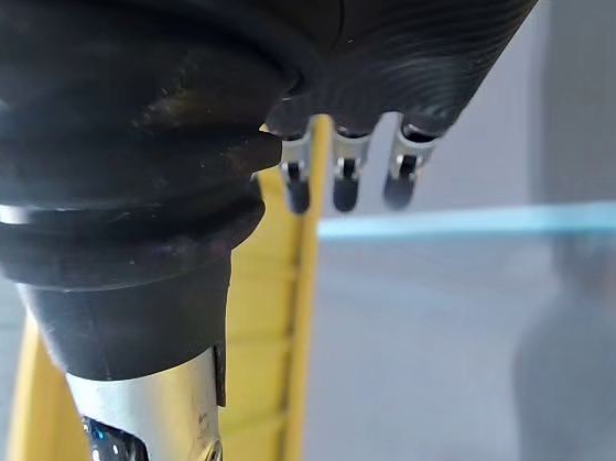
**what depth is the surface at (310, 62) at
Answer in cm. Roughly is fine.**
Approximately 7 cm

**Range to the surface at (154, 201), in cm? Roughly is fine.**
Approximately 6 cm

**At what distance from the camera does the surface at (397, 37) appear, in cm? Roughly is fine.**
Approximately 7 cm

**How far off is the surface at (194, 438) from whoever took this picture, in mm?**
Approximately 81 mm

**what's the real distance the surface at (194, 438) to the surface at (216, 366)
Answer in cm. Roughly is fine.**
Approximately 2 cm

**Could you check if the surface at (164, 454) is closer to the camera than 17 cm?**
Yes

